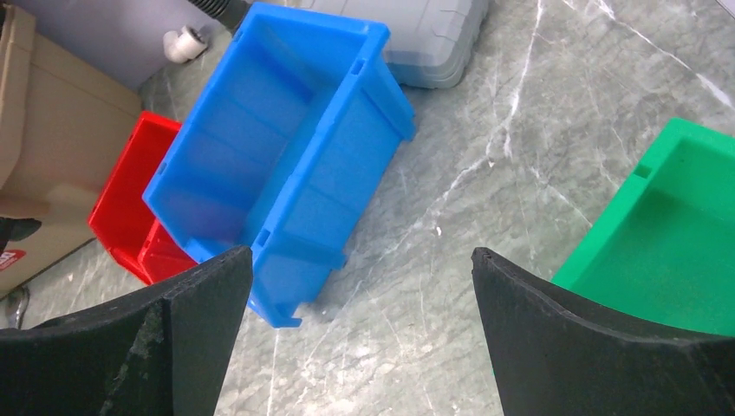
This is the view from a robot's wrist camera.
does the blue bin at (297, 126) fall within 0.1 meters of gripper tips no
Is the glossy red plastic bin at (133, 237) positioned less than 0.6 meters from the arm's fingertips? yes
